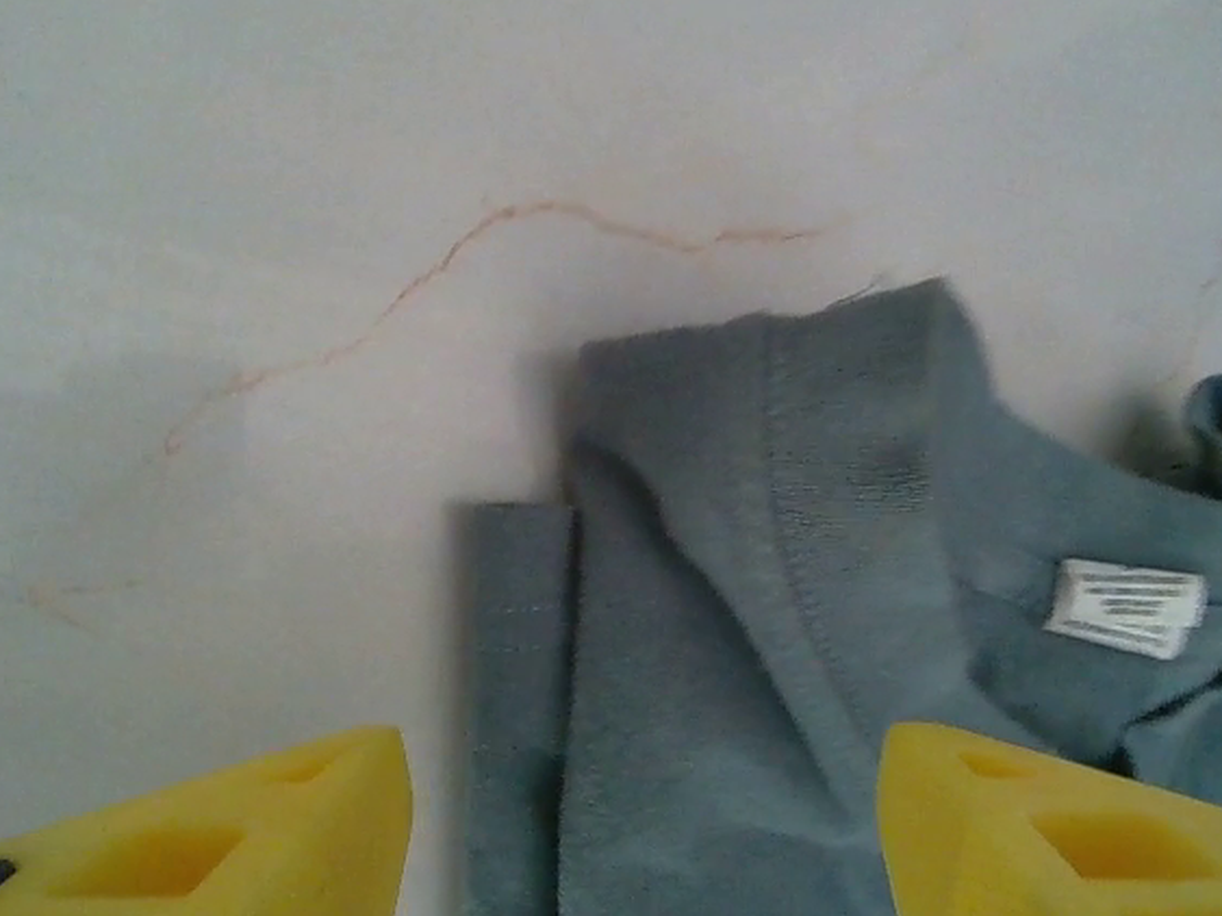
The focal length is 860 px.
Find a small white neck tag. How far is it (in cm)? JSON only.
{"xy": [1129, 608], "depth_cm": 16.7}
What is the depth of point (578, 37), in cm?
14.7
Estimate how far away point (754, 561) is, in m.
0.131
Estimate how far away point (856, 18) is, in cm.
17.9
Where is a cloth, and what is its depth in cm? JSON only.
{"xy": [825, 539], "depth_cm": 13.0}
